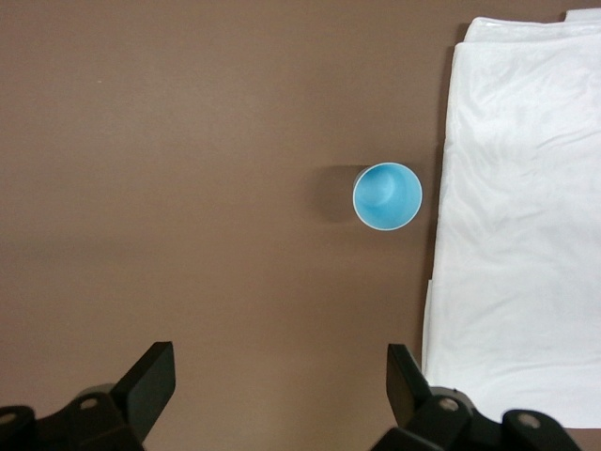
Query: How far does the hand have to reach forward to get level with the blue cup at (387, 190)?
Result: Roughly 323 millimetres.
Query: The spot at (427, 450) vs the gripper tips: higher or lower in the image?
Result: Lower.
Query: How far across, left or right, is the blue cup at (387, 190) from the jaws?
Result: 120 millimetres to the right.
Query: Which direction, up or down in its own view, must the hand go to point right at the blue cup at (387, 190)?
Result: Up.
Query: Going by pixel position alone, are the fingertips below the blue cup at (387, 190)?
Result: Yes.
